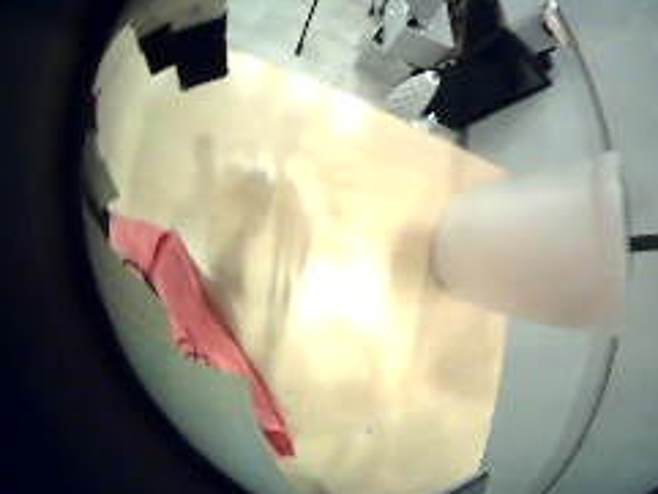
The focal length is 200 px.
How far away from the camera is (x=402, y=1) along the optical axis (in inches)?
18.64

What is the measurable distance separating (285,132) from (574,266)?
0.277 meters

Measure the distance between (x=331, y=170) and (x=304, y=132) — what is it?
49mm

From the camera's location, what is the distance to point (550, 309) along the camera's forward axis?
100 mm

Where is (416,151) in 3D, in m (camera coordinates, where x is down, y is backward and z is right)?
(-0.118, -0.224, 0.101)

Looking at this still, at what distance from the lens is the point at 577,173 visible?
6.6 cm

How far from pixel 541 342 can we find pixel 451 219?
0.754 m

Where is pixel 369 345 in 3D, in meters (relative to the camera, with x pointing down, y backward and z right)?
(0.112, -0.238, 0.035)

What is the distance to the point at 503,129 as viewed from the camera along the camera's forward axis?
60.4 cm

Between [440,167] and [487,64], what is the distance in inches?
28.25

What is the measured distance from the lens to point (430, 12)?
0.562 metres

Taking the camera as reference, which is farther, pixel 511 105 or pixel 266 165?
pixel 511 105

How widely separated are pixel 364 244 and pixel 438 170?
0.451ft

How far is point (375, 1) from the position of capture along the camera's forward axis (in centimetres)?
78.5

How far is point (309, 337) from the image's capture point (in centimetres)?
22.8

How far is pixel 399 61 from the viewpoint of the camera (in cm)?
84.3

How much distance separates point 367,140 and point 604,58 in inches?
40.97

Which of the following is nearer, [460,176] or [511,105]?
[460,176]

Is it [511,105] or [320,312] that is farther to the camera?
[511,105]

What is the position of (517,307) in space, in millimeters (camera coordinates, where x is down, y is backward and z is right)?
(69, -133, 150)

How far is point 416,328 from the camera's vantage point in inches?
9.67
